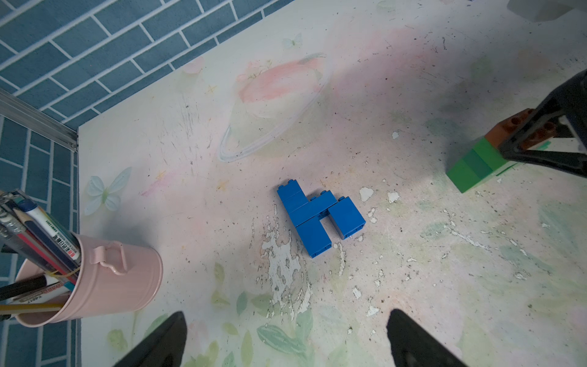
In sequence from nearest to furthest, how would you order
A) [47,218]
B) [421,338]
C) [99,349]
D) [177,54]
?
1. [421,338]
2. [47,218]
3. [99,349]
4. [177,54]

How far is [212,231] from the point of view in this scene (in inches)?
12.81

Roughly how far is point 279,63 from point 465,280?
43.9 cm

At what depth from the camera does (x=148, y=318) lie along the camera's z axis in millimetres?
304

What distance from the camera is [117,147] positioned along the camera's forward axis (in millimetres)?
436

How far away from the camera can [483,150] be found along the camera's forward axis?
21.6cm

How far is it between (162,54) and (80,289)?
0.464 m

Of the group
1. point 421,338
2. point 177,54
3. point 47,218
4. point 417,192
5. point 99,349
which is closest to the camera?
point 421,338

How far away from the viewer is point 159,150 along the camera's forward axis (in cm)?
40.7

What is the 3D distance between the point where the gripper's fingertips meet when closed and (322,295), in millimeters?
187

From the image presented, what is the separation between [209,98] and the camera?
42.2 cm

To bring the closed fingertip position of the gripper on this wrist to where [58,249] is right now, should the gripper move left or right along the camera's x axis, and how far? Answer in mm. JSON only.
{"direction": "left", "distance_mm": 236}

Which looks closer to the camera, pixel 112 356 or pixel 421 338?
pixel 421 338

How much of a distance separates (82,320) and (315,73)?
0.553 metres

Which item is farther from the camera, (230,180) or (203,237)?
(230,180)

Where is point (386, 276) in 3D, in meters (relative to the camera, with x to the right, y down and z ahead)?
(0.123, 0.093, 0.254)

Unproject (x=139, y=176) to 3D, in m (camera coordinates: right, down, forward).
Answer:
(-0.283, -0.036, 0.397)

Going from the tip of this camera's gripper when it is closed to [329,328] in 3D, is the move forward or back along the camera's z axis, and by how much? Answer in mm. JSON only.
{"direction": "forward", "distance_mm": 155}

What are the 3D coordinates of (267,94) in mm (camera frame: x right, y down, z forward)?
(-37, -181, 391)

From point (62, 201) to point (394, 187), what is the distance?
655 mm

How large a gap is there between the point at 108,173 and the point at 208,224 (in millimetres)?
265

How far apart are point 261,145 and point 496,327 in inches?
14.51

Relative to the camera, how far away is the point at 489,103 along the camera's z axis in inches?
11.60

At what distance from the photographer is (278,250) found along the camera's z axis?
29.4 cm

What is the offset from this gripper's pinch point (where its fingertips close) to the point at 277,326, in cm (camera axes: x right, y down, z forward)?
(-1.2, 10.5, 16.8)

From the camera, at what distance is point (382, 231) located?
10.70 inches

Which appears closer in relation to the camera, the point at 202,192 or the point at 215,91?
the point at 202,192
